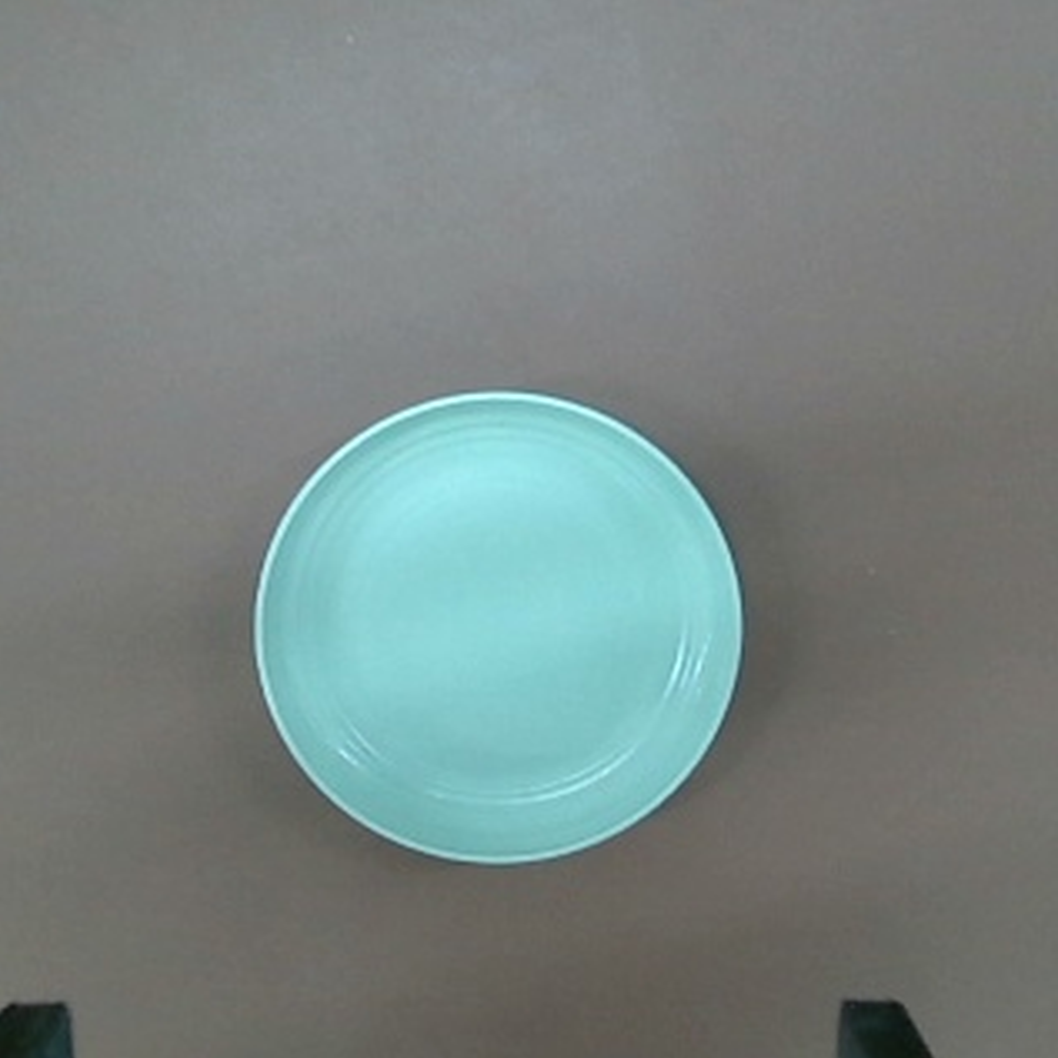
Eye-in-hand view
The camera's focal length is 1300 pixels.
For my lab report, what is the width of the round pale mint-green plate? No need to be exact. Approximately 20 centimeters
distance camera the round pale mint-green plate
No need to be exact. Approximately 55 centimeters
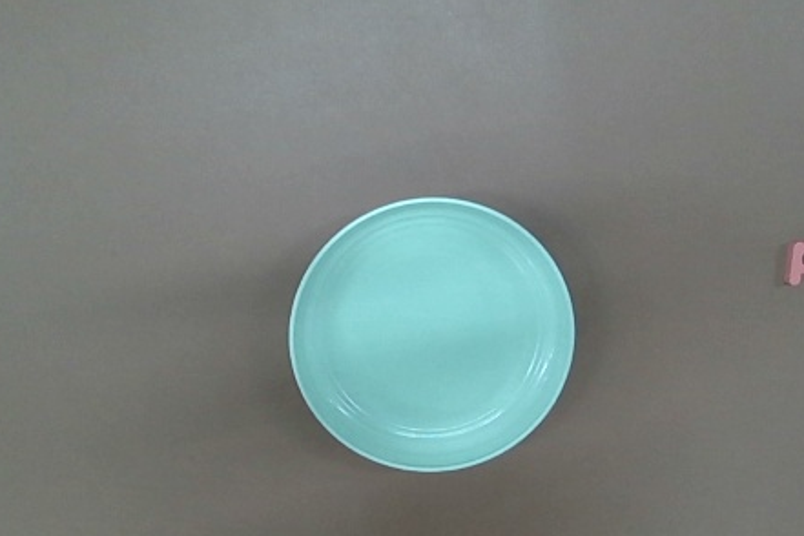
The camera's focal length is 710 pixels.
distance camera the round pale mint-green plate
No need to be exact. Approximately 51 centimeters
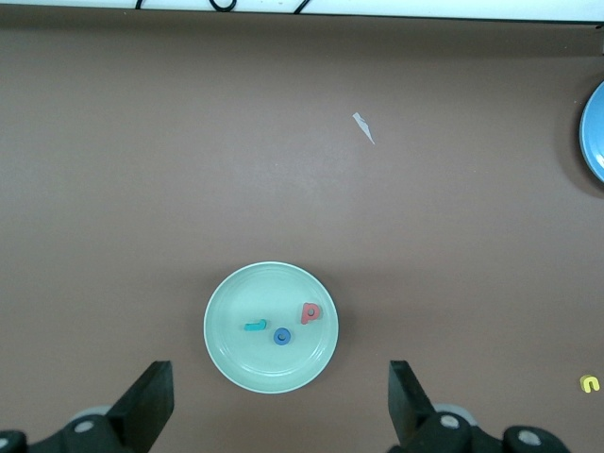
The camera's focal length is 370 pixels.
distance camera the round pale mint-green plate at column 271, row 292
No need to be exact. Approximately 56 centimeters
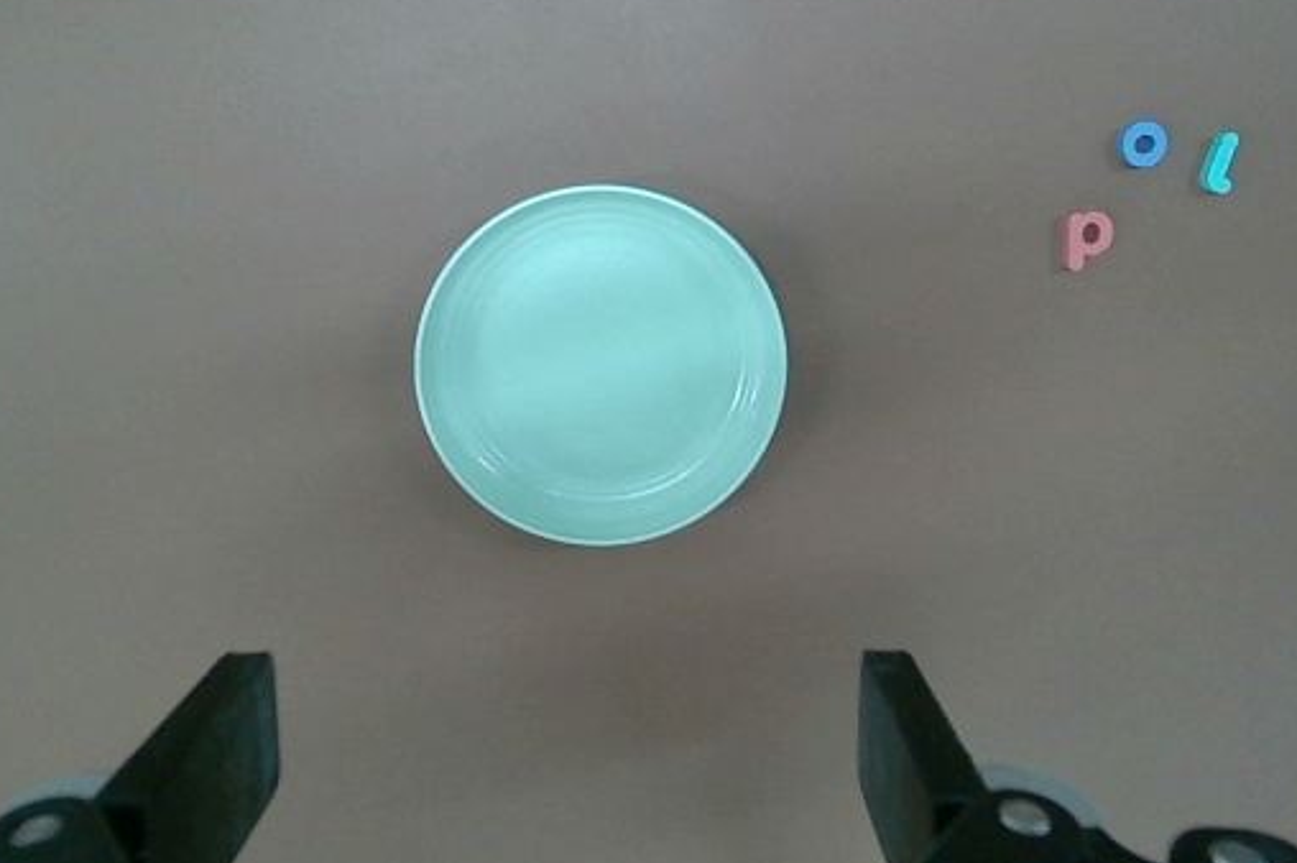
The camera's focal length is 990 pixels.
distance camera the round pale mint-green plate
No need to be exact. Approximately 55 centimeters
